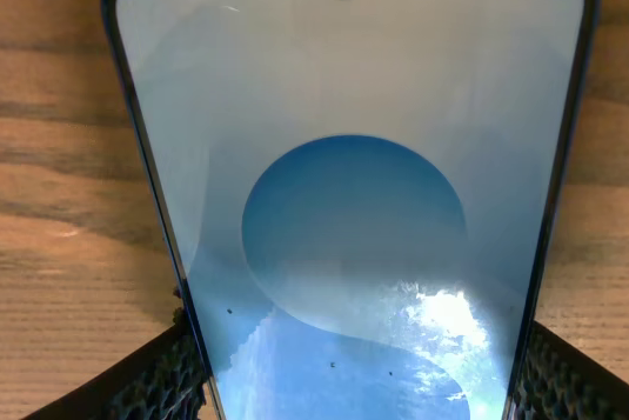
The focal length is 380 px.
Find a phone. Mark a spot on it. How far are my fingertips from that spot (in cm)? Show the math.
Where the fingertips would meet: at (358, 344), depth ≈ 9.5 cm
Phone: at (353, 120), depth ≈ 6.8 cm
Ahead = object depth - fingertip depth = 6.8 - 9.5 = -2.7 cm
Right of the fingertips ≈ -0.1 cm
Down from the fingertips ≈ -4.9 cm
Total distance = sqrt(ahead^2 + right^2 + down^2) = sqrt((-2.7)^2 + (-0.1)^2 + (-4.9)^2) = 5.6 cm
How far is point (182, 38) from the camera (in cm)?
6.3
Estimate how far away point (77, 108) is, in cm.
7.2
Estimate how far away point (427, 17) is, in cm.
6.1
